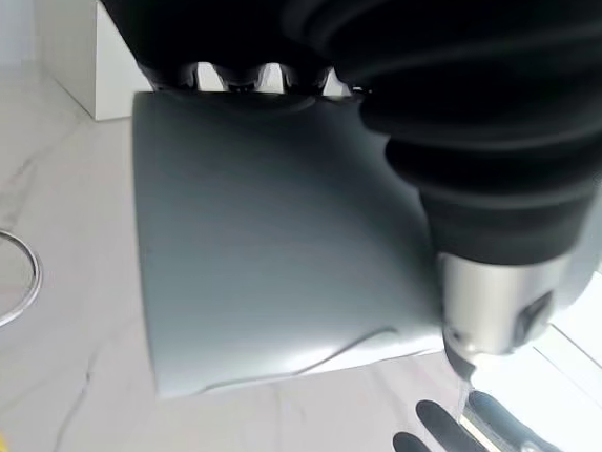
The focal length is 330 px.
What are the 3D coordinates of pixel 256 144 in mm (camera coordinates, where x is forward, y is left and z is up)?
(87, 12, 21)

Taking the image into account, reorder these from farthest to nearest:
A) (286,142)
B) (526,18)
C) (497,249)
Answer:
(286,142) → (497,249) → (526,18)

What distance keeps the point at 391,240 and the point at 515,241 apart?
28 mm

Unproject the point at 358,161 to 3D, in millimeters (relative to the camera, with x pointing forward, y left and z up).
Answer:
(89, -15, 17)

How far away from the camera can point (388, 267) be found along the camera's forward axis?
0.085 meters

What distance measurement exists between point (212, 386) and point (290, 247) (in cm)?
3.9

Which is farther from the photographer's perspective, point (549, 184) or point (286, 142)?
point (286, 142)

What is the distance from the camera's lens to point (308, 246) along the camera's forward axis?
0.083 metres

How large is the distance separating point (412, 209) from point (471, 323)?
32mm

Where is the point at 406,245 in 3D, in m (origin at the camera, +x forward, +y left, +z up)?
(0.087, -0.028, -0.005)

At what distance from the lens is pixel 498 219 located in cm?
6.3

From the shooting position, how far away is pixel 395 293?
0.086m

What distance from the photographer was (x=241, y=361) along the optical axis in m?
0.078

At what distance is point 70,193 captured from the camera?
60.3cm

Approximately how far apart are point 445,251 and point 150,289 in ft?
0.225

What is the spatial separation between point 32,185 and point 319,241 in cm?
70.0

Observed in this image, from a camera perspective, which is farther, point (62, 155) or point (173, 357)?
point (62, 155)

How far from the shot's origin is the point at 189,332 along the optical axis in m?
0.075

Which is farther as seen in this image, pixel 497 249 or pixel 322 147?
pixel 322 147

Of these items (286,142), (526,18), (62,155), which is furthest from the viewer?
(62,155)

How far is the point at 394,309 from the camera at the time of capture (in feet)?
0.281

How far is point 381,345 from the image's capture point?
0.283 ft
